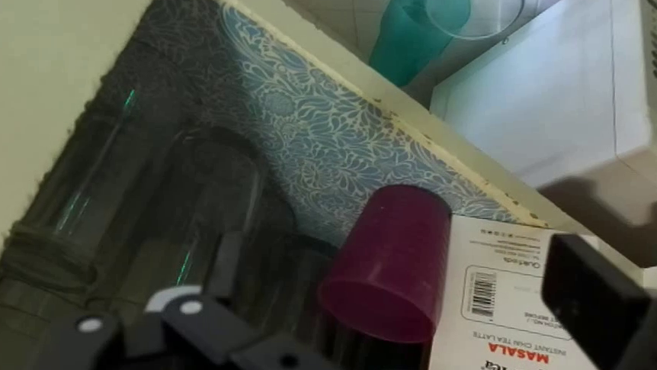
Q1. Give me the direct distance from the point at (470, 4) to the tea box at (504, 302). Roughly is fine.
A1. About 0.30 metres.

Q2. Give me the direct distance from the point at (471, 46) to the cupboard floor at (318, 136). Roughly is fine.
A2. About 0.44 metres.

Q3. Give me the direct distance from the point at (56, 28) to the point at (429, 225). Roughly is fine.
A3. About 0.25 metres.

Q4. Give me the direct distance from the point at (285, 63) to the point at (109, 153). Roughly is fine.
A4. About 0.11 metres.

